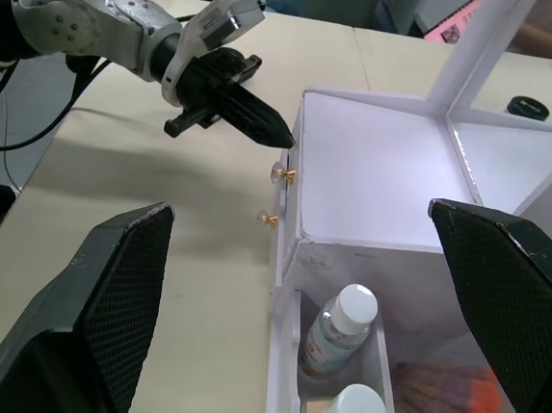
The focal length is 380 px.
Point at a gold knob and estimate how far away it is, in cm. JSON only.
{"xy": [279, 174], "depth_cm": 31.9}
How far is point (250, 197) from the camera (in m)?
0.374
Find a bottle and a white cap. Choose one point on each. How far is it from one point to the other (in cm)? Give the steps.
Bottle: pixel (341, 326), depth: about 20.8 cm
White cap: pixel (354, 309), depth: about 20.3 cm
Difference across the image: about 1.3 cm
Depth difference = 20.8 - 20.3 = 0.5 cm
Distance = sqrt(difference across the image^2 + depth difference^2) = sqrt(1.3^2 + 0.5^2) = 1.4 cm
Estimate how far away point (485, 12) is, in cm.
27.8
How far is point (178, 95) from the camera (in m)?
0.315
